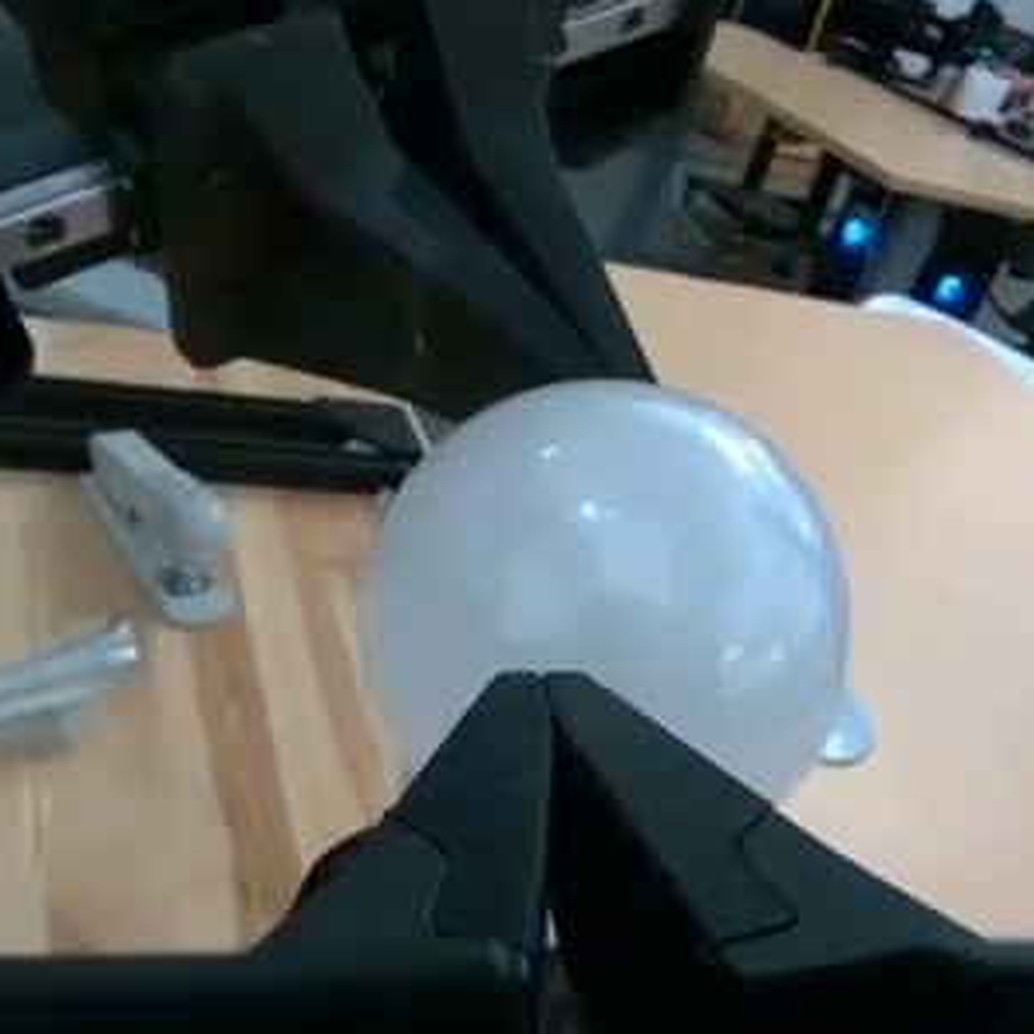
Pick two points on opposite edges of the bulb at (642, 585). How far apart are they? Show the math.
Real size ≈ 5.6 cm
Edges: (374, 570), (843, 597)
Size in the image = √((843 − 374)² + (597 − 570)²) = 470 px
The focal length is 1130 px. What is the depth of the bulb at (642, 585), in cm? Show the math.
Depth = focal length × real size ÷ size in the image = 1130 × 5.6 ÷ 470 = 13.5 cm
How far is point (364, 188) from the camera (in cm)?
16.0
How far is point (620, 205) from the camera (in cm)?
351.9
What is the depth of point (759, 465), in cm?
13.4
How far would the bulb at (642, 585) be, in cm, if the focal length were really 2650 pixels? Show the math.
Depth = focal length × real size ÷ size in the image = 2650 × 5.6 ÷ 470 = 31.6 cm
